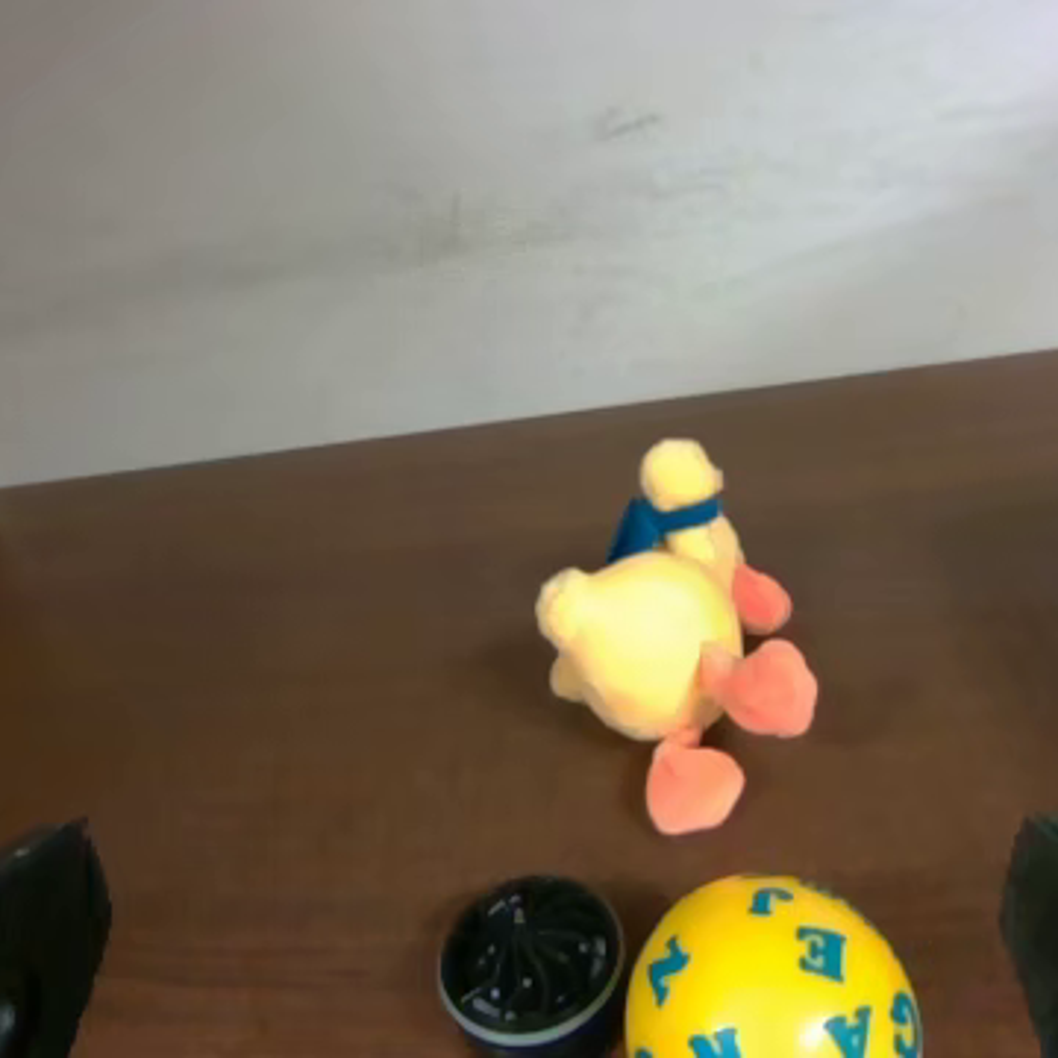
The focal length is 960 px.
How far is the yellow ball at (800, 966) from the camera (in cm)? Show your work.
Actual size: about 6.0 cm
Edge pixels: (636, 966), (900, 966)
Apparent size = 900 - 636 = 264 px
Depth = focal length * actual size / apparent size = 960 * 6.0 / 264 = 21.8 cm
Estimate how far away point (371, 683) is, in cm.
42.0
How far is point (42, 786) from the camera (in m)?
0.400
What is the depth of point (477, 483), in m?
0.570
